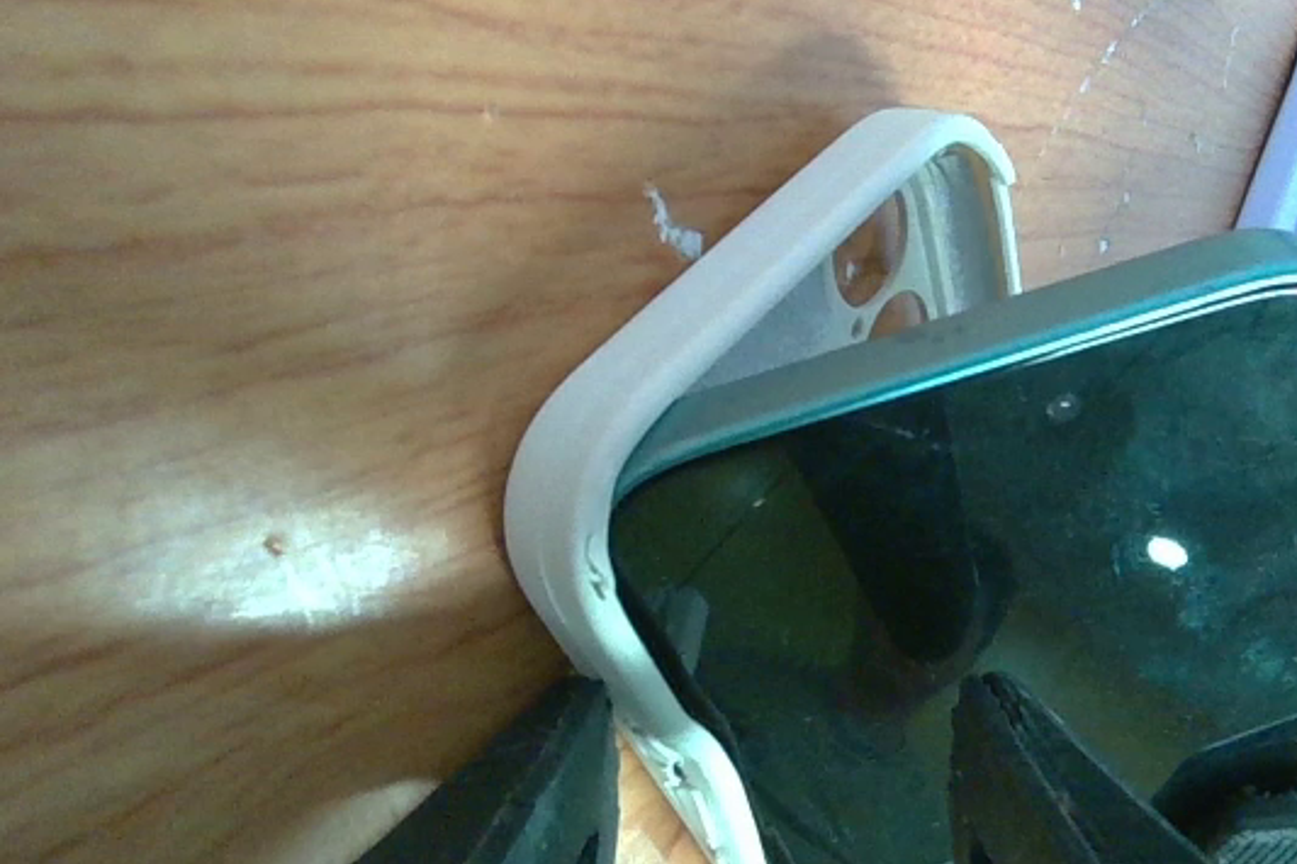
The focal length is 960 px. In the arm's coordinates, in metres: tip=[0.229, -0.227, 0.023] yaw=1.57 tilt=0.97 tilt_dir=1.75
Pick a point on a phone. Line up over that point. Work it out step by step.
Phone: at (1074, 490)
Going straight down, the gripper lands at: (767, 726)
Offset right in the image ≈ 0.017 m
Offset up in the image ≈ 0.026 m
Image right, in the arm's axes = (cos(yaw), sin(yaw)) = (cos(1.57), sin(1.57)) = (0.001, 1.000)
Image up, in the arm's axes = (-sin(yaw), cos(yaw)) = (-1.000, 0.001)
Move = offset right × image right + offset up × image up = 0.017 × (0.001, 1.000) + 0.026 × (-1.000, 0.001) = (-0.026, 0.017) m
Goal = tip + move = (0.229, -0.227) + (-0.026, 0.017) = (0.203, -0.210) m
Distance to move = √((-0.026)² + 0.017²) = 0.031 m
Lined up already (within 0.02 m)? 0.031 ≥ 0.02, so no
